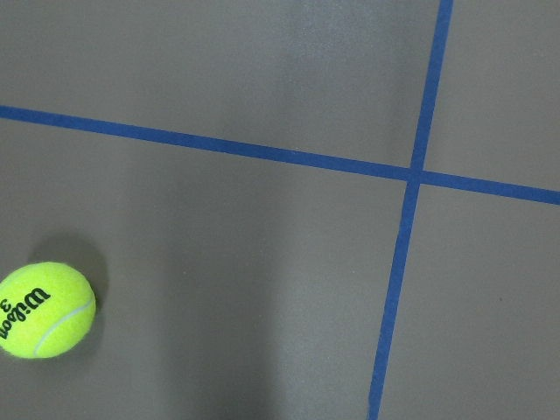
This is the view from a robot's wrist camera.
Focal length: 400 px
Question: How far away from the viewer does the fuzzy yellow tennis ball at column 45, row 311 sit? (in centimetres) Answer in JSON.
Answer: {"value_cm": 26.9}

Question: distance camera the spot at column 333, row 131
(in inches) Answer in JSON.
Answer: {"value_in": 12.4}

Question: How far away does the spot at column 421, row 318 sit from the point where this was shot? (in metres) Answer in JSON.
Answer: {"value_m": 0.318}

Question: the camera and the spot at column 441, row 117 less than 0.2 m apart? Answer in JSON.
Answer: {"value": false}

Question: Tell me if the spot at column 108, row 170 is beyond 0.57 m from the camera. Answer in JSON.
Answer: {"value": false}

